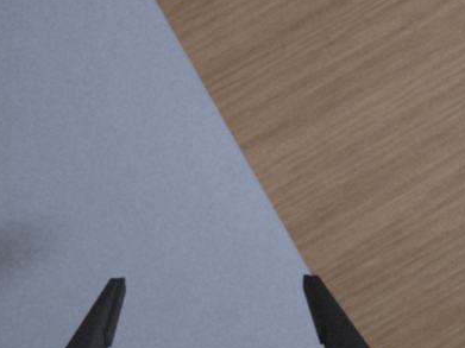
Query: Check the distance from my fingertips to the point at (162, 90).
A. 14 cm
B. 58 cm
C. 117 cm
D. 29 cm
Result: A. 14 cm
